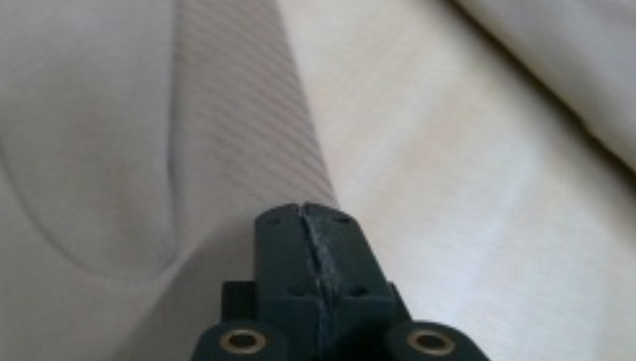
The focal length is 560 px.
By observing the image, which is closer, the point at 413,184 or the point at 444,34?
the point at 413,184

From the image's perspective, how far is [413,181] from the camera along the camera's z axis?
0.456 ft

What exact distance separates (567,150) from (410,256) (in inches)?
2.22

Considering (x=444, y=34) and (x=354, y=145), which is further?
(x=444, y=34)

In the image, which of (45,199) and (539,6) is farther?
(539,6)

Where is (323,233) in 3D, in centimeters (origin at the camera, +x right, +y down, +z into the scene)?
(0.1, 0.9, 9.6)

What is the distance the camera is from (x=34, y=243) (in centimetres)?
9.5

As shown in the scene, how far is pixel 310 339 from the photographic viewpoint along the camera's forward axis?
78mm

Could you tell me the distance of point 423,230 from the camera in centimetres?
13.4

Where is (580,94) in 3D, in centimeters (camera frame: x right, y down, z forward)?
(6.8, -2.2, 15.7)

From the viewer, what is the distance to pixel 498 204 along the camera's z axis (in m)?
0.14

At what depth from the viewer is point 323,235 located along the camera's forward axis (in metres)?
0.10

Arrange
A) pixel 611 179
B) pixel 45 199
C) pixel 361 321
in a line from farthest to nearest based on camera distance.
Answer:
pixel 611 179 → pixel 45 199 → pixel 361 321

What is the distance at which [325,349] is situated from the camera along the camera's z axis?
78mm

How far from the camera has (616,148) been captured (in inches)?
6.10

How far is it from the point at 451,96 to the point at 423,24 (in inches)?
0.91

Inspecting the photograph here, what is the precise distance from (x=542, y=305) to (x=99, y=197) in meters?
0.10

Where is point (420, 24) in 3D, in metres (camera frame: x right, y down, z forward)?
(0.027, -0.042, 0.160)

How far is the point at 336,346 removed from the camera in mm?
78

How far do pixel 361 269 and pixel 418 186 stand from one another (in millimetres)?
57

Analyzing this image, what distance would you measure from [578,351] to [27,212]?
12.3 cm

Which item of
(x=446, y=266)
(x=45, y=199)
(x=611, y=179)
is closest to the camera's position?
(x=45, y=199)

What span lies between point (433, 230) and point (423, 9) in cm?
6.5
